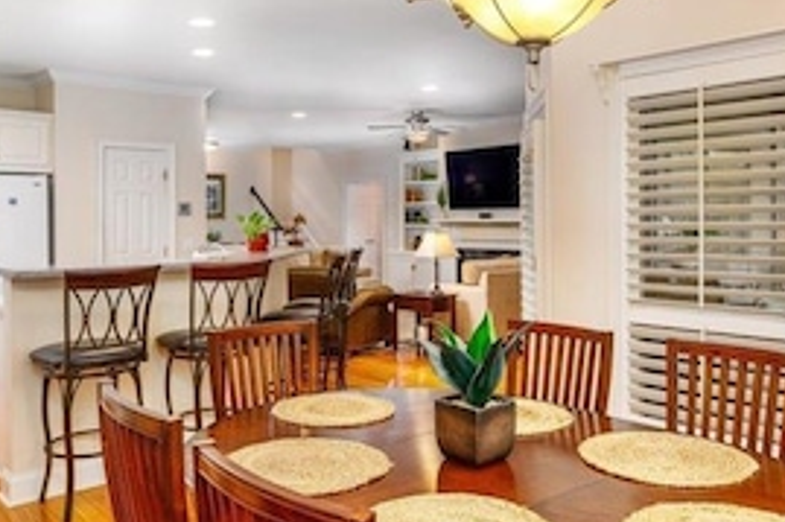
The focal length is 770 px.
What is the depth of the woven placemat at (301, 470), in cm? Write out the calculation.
Endpoints: (232, 461), (390, 461)
Actual size ≈ 36.2 cm
Size in pixels = 390 - 232 = 158 px
Distance = focal length × actual size / size in pixels = 770 × 36.2 / 158 = 176.4 cm
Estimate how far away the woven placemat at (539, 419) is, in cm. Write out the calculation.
Endpoints: (515, 417), (574, 421)
Actual size ≈ 16.4 cm
Size in pixels = √((574 - 515)² + (421 - 417)²) = 59 px
Distance = focal length × actual size / size in pixels = 770 × 16.4 / 59 = 214.0 cm
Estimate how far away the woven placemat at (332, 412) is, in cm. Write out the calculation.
Endpoints: (269, 412), (395, 408)
Actual size ≈ 36.3 cm
Size in pixels = √((395 - 269)² + (412 - 408)²) = 126 px
Distance = focal length × actual size / size in pixels = 770 × 36.3 / 126 = 221.8 cm
